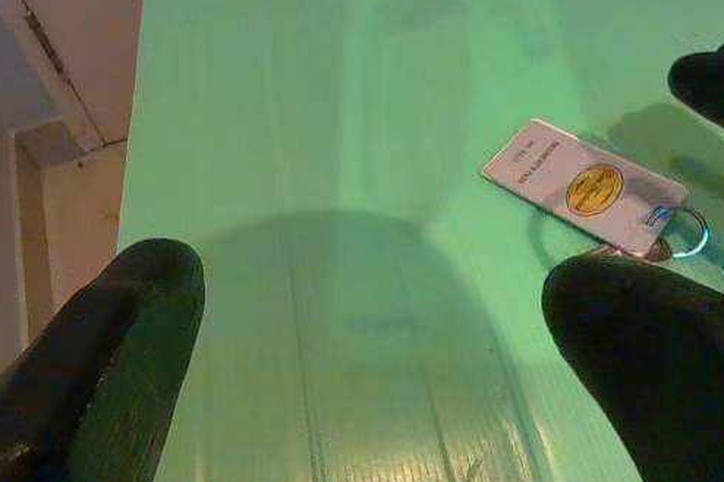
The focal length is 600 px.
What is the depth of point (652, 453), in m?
0.078
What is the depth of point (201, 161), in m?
0.302
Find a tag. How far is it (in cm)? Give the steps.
Position in the image: (584, 185)
Edge pixels: (504, 147), (664, 223)
Span in pixels = √((664 - 504)² + (223 - 147)²) = 177 px
Actual span ≈ 8.0 cm
Distance from the camera = focal length · actual span / span in pixels = 600 · 8.0 / 177 = 27.1 cm
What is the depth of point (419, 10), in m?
0.364
